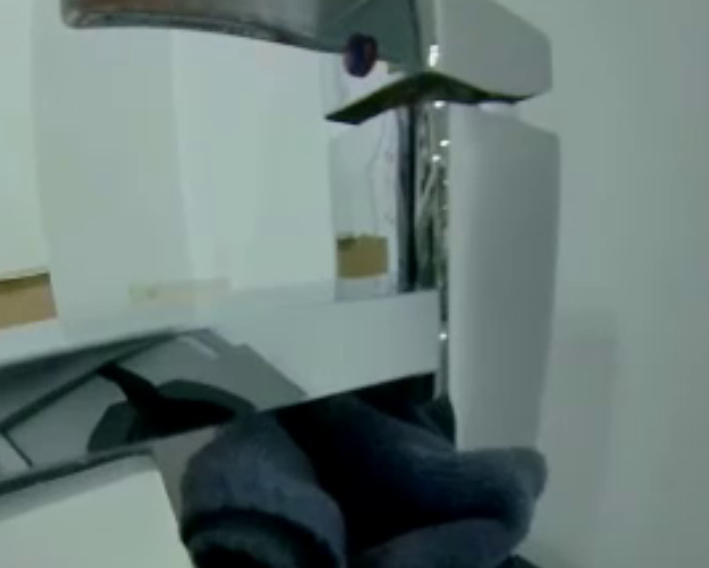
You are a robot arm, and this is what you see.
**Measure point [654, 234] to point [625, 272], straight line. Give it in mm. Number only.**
15

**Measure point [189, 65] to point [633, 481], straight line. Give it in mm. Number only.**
585

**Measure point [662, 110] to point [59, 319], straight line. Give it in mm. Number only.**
623

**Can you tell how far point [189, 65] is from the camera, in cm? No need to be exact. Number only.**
48

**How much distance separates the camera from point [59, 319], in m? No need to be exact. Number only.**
0.48

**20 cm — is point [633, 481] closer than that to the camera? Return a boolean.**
true

